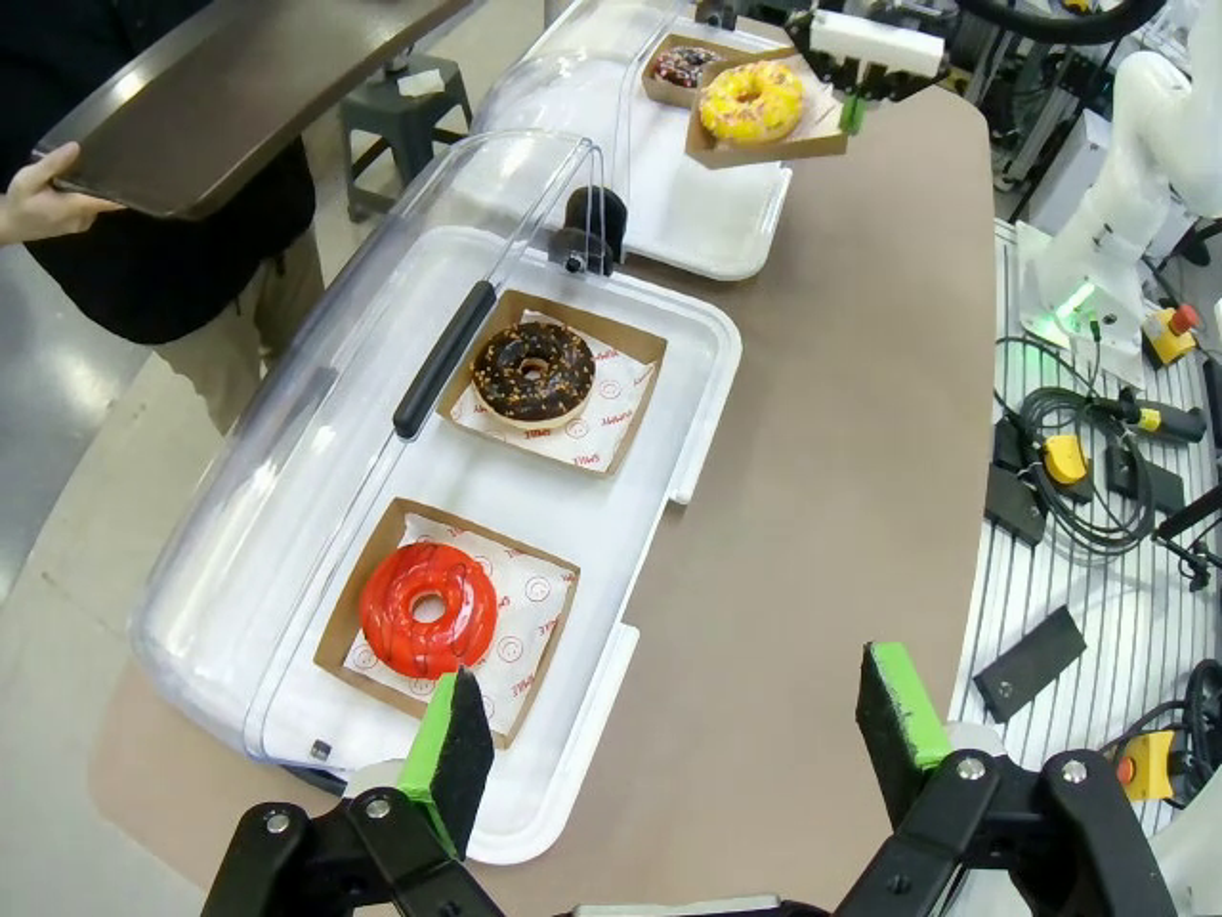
If the cardboard box at (388,533) is your reference, is the chocolate donut at (531,373) up or down in this image?
(A) down
(B) up
(B) up
is the chocolate donut at (531,373) less than 4 centimeters across
(A) Yes
(B) No
(B) No
Looking through the camera, how would the chocolate donut at (531,373) have to move, left/right, up/down and forward/back, to end up at the red donut at (417,648)?
(A) right by 6.5 centimeters, up by 18.6 centimeters, back by 9.9 centimeters
(B) left by 6.5 centimeters, down by 18.6 centimeters, back by 9.9 centimeters
(C) right by 6.5 centimeters, down by 18.6 centimeters, back by 9.9 centimeters
(D) left by 6.5 centimeters, up by 18.6 centimeters, back by 9.9 centimeters
(B) left by 6.5 centimeters, down by 18.6 centimeters, back by 9.9 centimeters
Assess: is the red donut at (417,648) narrow enough for a finger spread of 4 centimeters?
(A) Yes
(B) No
(B) No
